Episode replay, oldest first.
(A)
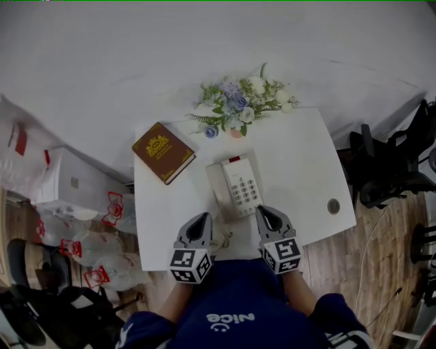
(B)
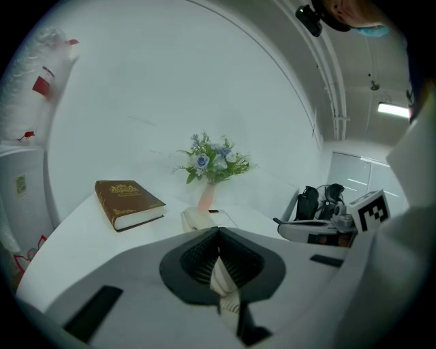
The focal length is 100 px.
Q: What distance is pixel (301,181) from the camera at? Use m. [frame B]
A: approx. 1.375 meters
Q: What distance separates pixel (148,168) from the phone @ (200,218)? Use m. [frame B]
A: approx. 0.350 meters
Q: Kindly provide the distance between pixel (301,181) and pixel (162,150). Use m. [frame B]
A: approx. 1.852 meters
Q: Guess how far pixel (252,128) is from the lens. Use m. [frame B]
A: approx. 0.650 meters
